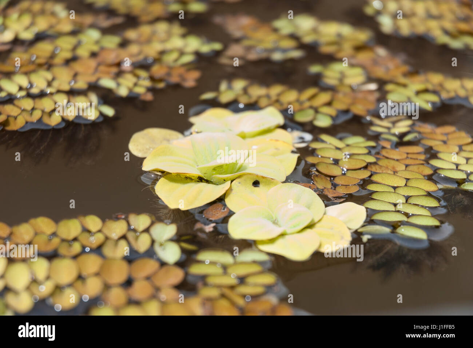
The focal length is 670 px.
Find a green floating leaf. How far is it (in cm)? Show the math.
Position in the image: (215, 256)
Opposite edges: (197, 254), (234, 259)
Size in pixels = sqrt((234 - 197)^2 + (259 - 254)^2) = 37 px
True size ≈ 1.7 cm
Distance = focal length * true size / size in pixels = 670 * 1.7 / 37 = 30.8 cm
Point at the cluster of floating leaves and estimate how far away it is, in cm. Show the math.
Position in the image: (244, 182)
Opposite edges: (146, 129), (350, 239)
Size in pixels = sqrt((350 - 146)^2 + (239 - 129)^2) = 232 px
True size ≈ 10.9 cm
Distance = focal length * true size / size in pixels = 670 * 10.9 / 232 = 31.5 cm
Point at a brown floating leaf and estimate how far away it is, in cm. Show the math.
Position in the image: (168, 276)
Opposite edges: (152, 280), (184, 272)
Size in pixels = sqrt((184 - 152)^2 + (280 - 272)^2) = 33 px
True size ≈ 1.4 cm
Distance = focal length * true size / size in pixels = 670 * 1.4 / 33 = 28.4 cm
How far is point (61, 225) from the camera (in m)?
0.303
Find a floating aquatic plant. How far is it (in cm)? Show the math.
Position in the image: (296, 100)
Opposite edges: (203, 94), (373, 107)
Size in pixels = sqrt((373 - 203)^2 + (107 - 94)^2) = 170 px
True size ≈ 10.2 cm
Distance = focal length * true size / size in pixels = 670 * 10.2 / 170 = 40.2 cm
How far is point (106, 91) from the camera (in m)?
0.387
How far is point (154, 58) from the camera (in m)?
0.419
